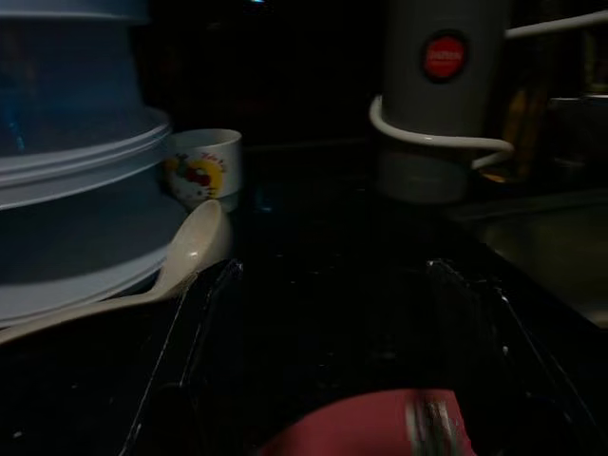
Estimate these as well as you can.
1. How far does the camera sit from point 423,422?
189mm.
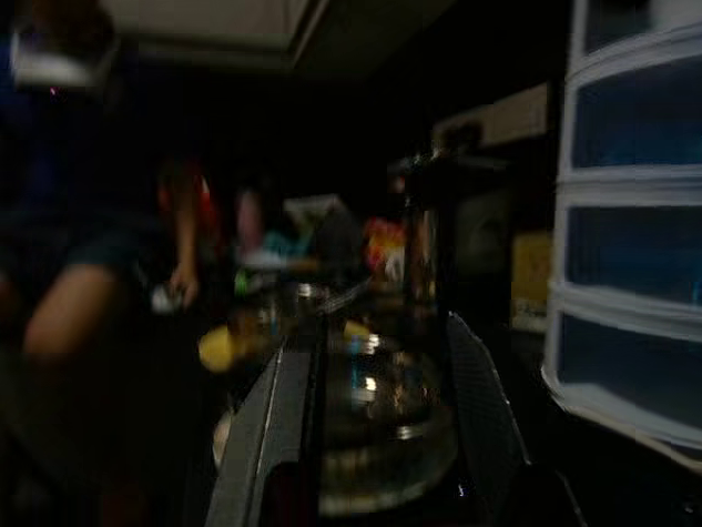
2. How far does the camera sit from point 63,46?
871mm.
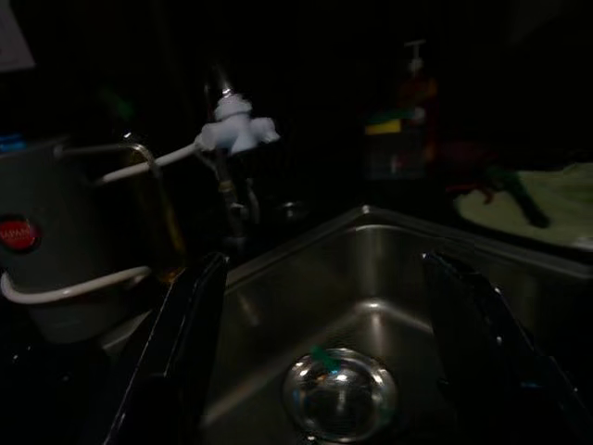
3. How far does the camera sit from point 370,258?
689mm.
